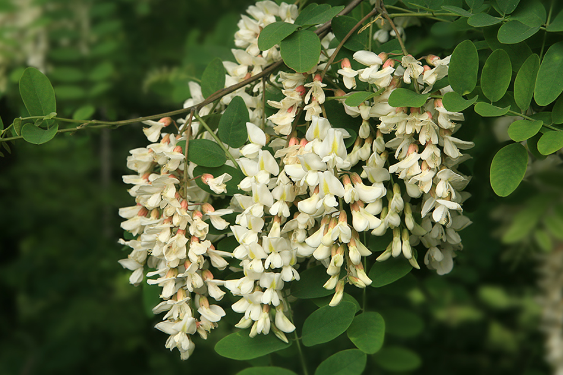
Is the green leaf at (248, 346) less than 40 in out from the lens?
Yes
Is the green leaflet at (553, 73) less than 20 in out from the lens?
Yes
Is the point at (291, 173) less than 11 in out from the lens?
No
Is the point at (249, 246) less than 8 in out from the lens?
No
